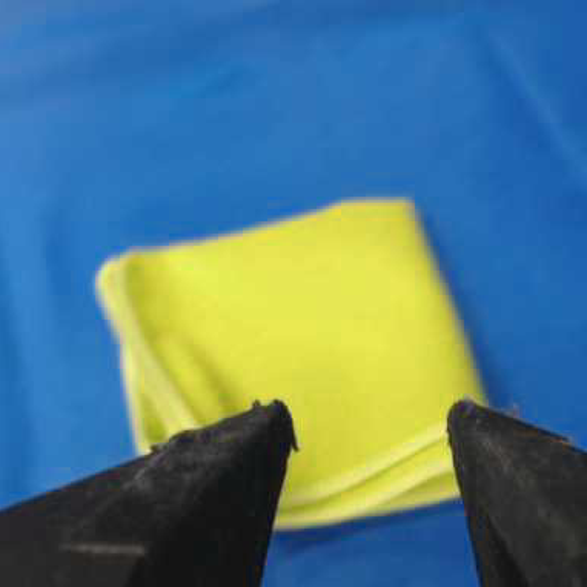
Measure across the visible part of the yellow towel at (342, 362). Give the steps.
True size ≈ 13.8 cm
Edge pixels: (130, 412), (462, 335)
Apparent size = √((462 − 130)² + (412 − 335)²) = 341 px
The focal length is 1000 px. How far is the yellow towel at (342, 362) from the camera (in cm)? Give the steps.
Depth = focal length × true size ÷ apparent size = 1000 × 13.8 ÷ 341 = 40.5 cm
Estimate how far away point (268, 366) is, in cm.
41.1
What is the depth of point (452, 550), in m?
0.359
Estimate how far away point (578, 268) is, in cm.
43.8
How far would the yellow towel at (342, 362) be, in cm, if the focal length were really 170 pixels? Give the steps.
Depth = focal length × true size ÷ apparent size = 170 × 13.8 ÷ 341 = 6.9 cm
